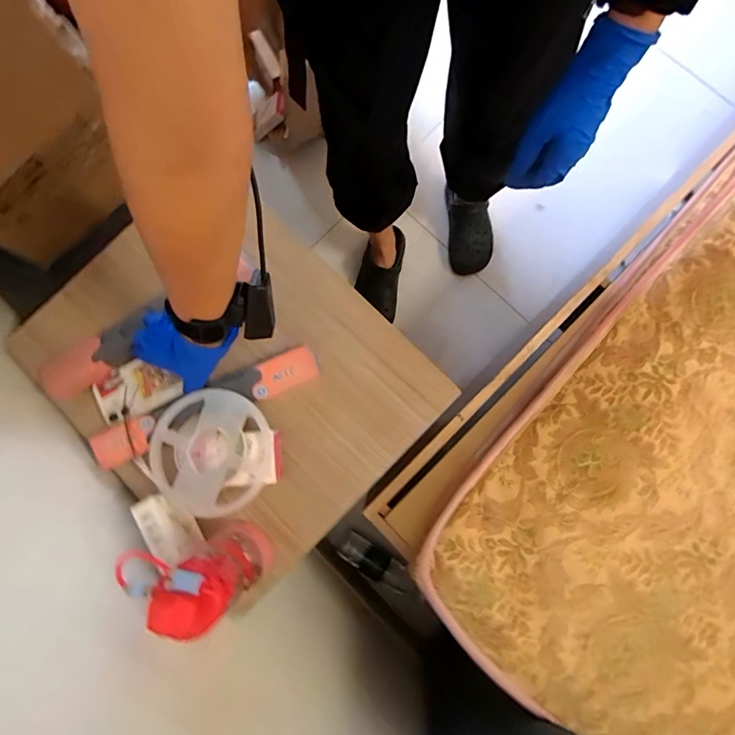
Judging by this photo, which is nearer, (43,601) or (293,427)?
(293,427)

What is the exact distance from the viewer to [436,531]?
599 mm

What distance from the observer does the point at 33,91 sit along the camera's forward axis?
489 mm

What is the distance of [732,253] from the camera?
63.4 cm

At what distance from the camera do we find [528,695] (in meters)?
0.547

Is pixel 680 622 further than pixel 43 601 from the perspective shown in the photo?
No

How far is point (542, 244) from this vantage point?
3.593ft

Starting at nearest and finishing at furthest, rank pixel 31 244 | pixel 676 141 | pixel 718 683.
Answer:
pixel 718 683, pixel 31 244, pixel 676 141

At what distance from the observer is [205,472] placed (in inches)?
21.46

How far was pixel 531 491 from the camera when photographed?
0.598 m

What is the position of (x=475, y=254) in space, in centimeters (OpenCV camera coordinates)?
(26.2, -27.3, 104.0)

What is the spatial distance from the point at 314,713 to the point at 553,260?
1.040 m

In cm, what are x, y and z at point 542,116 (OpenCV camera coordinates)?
(17.6, -25.2, 43.3)

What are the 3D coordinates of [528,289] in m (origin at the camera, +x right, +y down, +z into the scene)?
(0.409, -0.199, 1.097)

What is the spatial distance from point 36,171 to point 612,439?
2.762ft

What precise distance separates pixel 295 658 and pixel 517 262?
98.7cm

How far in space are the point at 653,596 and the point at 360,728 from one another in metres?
0.437

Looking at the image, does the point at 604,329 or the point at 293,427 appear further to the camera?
the point at 604,329

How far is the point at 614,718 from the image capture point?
55.0 centimetres

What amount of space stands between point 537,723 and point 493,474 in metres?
0.311

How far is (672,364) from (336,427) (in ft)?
1.577

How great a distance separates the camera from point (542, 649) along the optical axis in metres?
0.552

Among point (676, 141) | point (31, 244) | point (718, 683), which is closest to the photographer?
point (718, 683)
